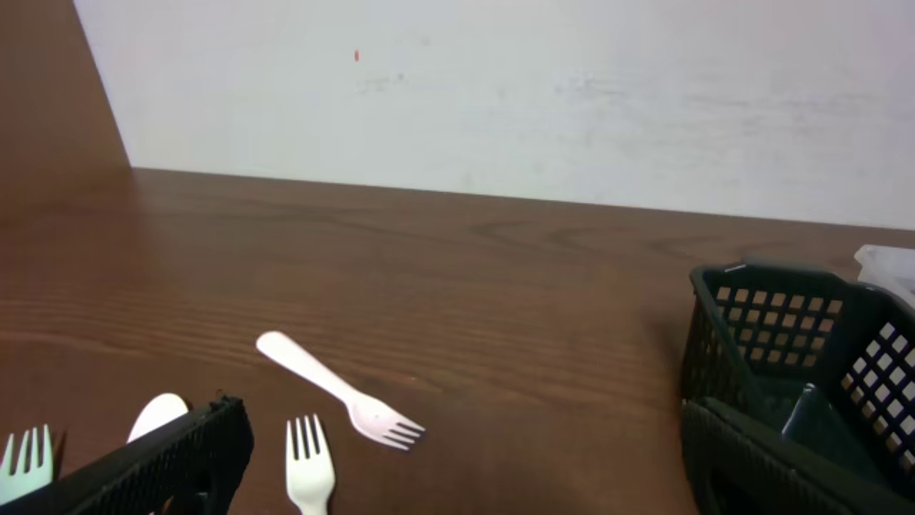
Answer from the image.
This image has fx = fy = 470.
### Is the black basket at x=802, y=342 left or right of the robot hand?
right

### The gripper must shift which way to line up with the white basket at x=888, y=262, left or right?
right

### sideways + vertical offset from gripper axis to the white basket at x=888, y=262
right 32.4 cm and down 8.4 cm

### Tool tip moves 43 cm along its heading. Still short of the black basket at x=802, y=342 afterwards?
no

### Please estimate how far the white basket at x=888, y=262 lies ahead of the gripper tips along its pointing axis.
approximately 24.1 cm

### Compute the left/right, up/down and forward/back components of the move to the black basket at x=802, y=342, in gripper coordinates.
right 24.4 cm, down 12.6 cm and forward 19.8 cm

